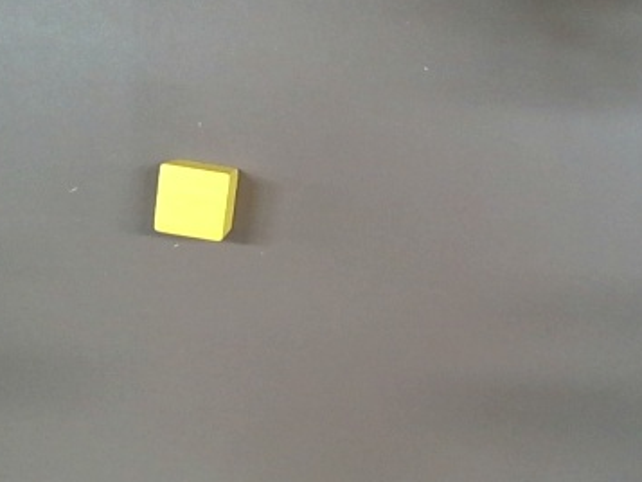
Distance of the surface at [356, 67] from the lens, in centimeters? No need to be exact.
I'd say 52cm.
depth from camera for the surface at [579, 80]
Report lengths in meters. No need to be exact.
I'd estimate 0.52m.
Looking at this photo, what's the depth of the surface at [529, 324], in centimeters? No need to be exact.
Close to 56cm.
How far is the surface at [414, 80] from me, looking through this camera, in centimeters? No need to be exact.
52cm.
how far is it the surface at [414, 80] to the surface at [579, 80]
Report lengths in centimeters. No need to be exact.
The distance is about 12cm.
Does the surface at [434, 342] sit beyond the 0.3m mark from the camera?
yes
